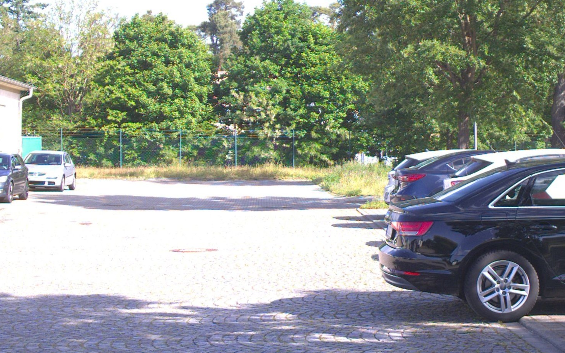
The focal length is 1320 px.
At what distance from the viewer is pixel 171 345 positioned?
1134cm

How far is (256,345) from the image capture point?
11.2m

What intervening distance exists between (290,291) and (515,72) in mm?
17796

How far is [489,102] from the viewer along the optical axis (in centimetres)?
3287

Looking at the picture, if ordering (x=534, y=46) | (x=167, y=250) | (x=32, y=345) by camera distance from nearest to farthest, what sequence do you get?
(x=32, y=345)
(x=167, y=250)
(x=534, y=46)

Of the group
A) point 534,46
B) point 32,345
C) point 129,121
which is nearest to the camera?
point 32,345

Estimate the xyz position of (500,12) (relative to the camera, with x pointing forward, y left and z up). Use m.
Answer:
(30.61, -5.07, 3.78)

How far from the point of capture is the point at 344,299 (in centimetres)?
1440

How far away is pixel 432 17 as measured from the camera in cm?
3065

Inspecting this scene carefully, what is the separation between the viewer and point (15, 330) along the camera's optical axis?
12.7m

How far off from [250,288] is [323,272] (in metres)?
1.85

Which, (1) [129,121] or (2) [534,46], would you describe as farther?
(1) [129,121]

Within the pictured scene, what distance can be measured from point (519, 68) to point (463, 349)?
23.9 meters

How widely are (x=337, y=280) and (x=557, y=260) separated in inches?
202

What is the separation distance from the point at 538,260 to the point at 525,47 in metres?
20.3

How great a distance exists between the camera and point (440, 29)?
3086 centimetres

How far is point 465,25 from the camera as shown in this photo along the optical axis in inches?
1219

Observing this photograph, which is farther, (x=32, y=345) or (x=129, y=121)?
(x=129, y=121)

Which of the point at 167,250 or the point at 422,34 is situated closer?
the point at 167,250

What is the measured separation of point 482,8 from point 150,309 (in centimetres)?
1836

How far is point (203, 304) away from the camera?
14378mm

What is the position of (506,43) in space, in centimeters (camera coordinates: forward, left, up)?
(3355, -572, 337)

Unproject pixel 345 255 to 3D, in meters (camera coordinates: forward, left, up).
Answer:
(20.13, -0.96, -1.21)
